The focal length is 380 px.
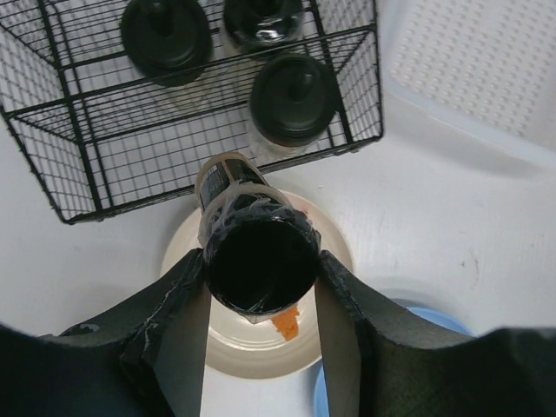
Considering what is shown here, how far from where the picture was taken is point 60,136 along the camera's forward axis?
371mm

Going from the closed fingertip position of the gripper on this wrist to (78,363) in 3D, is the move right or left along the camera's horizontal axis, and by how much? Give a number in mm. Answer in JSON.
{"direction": "left", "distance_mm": 19}

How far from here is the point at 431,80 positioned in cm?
42.0

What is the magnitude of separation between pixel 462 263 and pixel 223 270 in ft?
1.242

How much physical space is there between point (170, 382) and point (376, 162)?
374 mm

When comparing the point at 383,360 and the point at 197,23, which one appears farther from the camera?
the point at 197,23

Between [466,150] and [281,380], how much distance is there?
0.328m

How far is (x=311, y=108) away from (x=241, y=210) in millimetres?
155

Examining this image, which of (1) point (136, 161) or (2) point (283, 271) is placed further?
(1) point (136, 161)

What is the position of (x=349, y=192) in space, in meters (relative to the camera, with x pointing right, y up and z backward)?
(0.078, 0.017, -0.416)

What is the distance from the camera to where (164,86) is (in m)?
0.266

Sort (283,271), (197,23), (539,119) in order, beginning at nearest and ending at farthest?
(283,271)
(197,23)
(539,119)

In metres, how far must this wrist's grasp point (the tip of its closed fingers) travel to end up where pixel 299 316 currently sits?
0.272

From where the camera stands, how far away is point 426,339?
6.5cm

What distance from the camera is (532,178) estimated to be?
43.4 centimetres

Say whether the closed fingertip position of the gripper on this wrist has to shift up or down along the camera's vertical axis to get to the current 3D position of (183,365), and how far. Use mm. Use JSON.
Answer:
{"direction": "down", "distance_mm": 18}

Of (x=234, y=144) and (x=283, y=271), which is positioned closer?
(x=283, y=271)

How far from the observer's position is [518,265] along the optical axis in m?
0.431

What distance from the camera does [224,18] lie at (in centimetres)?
26.6

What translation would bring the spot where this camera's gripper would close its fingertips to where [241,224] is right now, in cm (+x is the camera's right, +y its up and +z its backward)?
(-0.7, 1.5, 2.8)

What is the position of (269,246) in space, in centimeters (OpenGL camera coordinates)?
(-0.3, -1.2, -12.4)

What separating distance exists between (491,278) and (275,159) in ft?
0.937

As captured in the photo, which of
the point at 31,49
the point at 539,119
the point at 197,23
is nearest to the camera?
the point at 197,23

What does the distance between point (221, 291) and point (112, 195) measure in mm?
313

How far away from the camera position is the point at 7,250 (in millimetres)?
386

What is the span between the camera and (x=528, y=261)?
0.432 meters

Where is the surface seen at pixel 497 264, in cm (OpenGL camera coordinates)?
(24.8, -6.4, -42.9)
